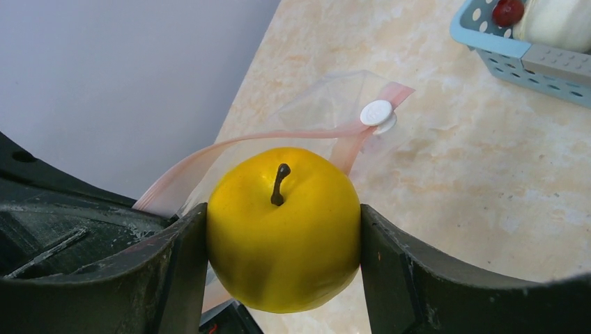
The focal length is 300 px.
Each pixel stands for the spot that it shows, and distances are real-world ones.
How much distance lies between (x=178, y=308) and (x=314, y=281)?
0.05 m

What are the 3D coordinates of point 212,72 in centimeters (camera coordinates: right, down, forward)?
(-18.4, -21.4, 66.7)

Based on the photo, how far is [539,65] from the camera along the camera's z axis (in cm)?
18.1

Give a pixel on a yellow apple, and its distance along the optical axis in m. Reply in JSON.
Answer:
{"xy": [282, 226], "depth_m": 0.113}

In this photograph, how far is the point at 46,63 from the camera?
507 millimetres

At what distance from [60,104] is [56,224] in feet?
1.81

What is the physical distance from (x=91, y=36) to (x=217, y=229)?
23.16 inches

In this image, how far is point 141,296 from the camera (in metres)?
0.07

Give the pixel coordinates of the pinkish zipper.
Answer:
(279, 136)

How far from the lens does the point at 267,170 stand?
130mm

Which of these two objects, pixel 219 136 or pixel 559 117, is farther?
pixel 219 136

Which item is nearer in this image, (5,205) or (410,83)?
(5,205)

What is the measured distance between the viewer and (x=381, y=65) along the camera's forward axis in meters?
0.38

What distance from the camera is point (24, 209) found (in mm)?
110

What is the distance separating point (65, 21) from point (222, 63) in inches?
11.14

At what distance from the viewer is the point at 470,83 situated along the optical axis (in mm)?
291

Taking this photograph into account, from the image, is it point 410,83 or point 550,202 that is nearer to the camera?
point 550,202

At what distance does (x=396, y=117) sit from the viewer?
1.113 ft

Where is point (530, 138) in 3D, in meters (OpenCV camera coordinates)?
(0.191, -0.025, 0.243)
